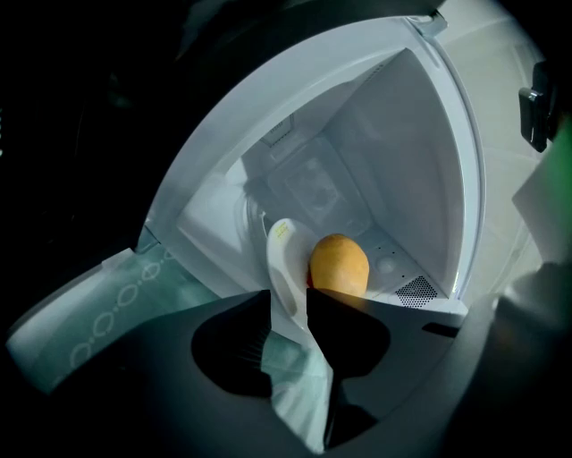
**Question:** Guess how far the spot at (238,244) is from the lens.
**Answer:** ~11.4 cm.

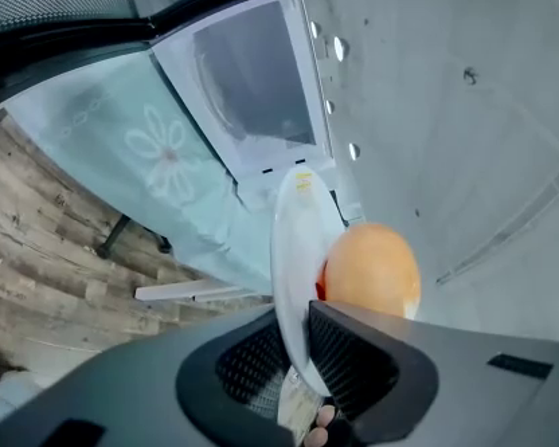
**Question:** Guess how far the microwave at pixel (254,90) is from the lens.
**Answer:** ~33.2 cm.

